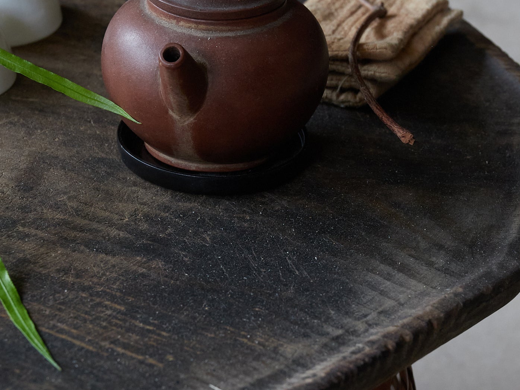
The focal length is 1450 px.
### Quick one: the leather drawstring cord at (355,44) or the clay teapot at (216,58), which is farther out from the camera?
The leather drawstring cord.

### Say the depth of the black lacquer teapot stand at (215,180).
About 53 cm.

### Say the depth of the surface at (301,88).
About 51 cm.

